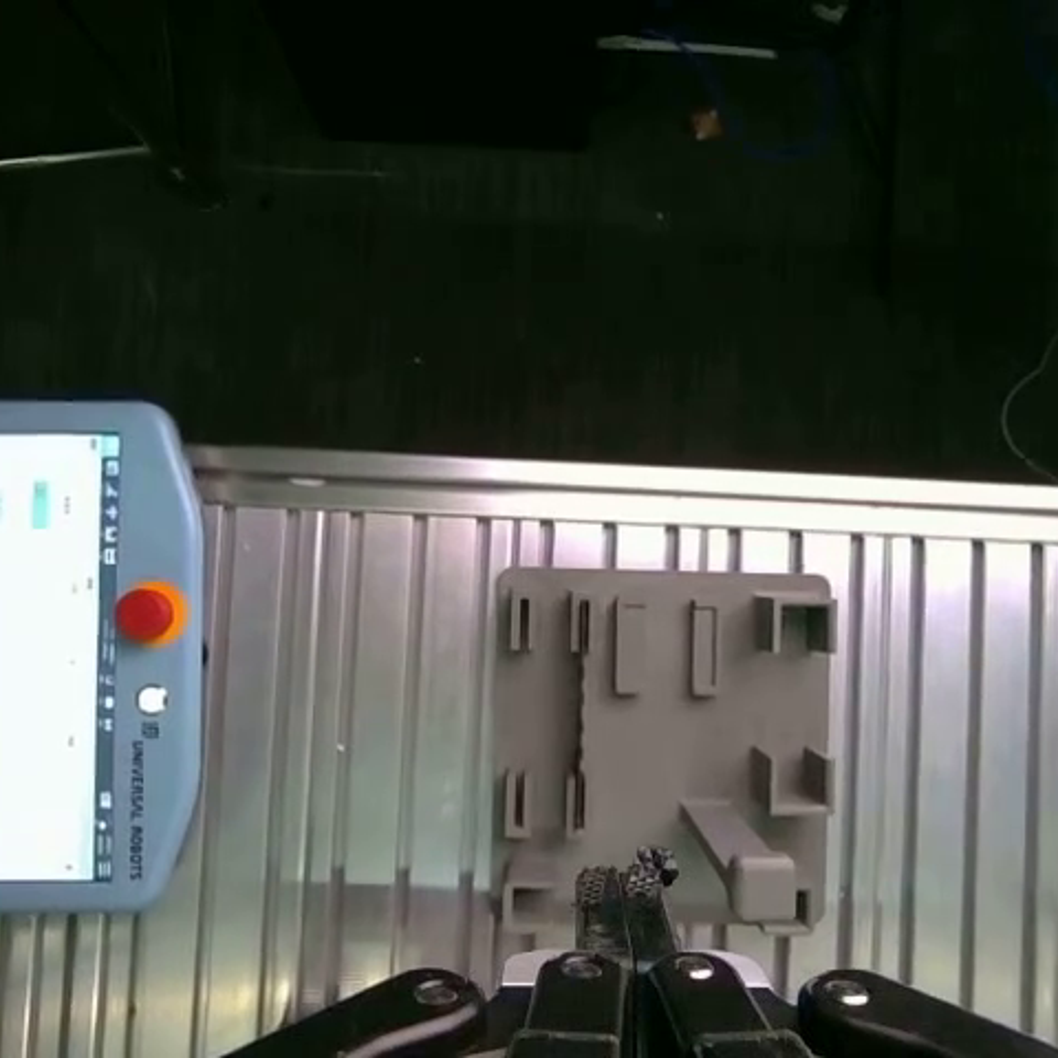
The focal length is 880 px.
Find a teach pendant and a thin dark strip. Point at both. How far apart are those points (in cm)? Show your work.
Teach pendant: pixel (5, 640), depth: about 50.3 cm
Thin dark strip: pixel (580, 717), depth: about 53.5 cm
Gap in the image plane: about 33.9 cm
Depth gap = 53.5 - 50.3 = 3.2 cm
Distance = sqrt(gap in the image plane^2 + depth gap^2) = sqrt(33.9^2 + 3.2^2) = 34.1 cm
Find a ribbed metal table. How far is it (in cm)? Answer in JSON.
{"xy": [1050, 728], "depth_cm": 55.7}
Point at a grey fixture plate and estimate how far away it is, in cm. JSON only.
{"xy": [662, 741], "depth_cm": 54.0}
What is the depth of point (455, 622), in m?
0.55
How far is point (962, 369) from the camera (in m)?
1.42
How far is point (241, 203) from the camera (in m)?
1.40
